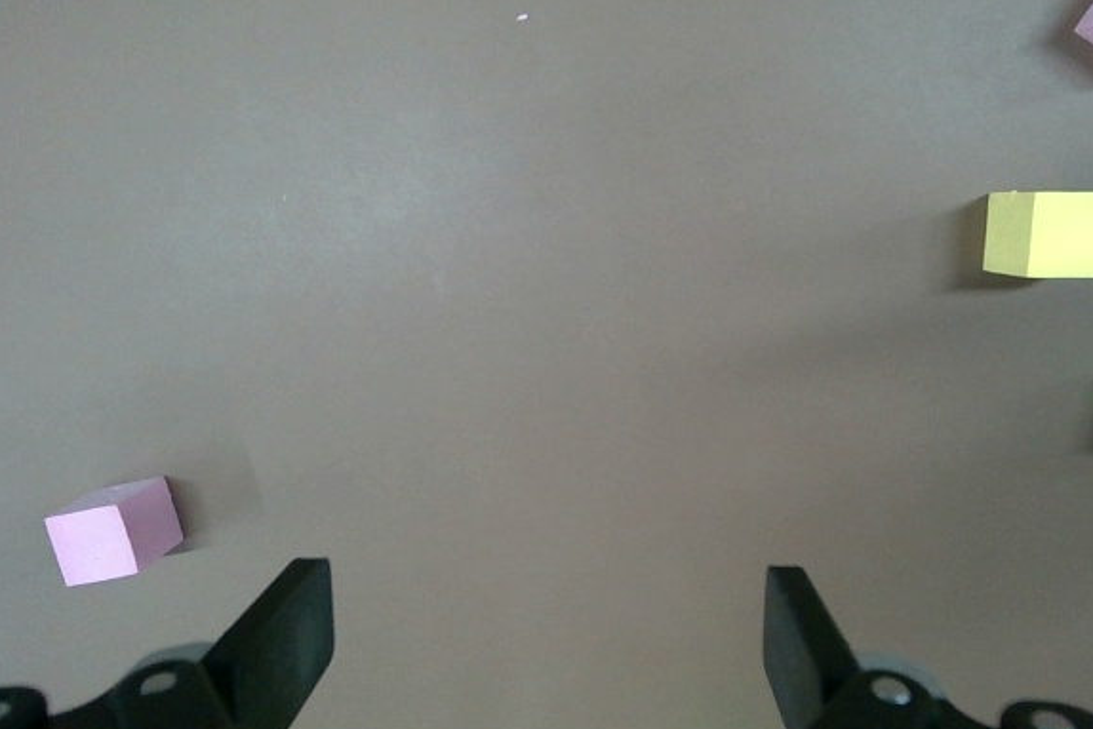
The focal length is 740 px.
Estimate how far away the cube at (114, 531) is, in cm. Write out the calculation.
True size ≈ 7.6 cm
Edge pixels: (101, 489), (129, 574)
Size in the image = √((129 - 101)² + (574 - 489)²) = 89 px
Depth = focal length · true size / size in the image = 740 · 7.6 / 89 = 63.2 cm
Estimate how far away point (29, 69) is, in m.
0.579
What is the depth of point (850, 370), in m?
0.591
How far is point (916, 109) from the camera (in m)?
0.557
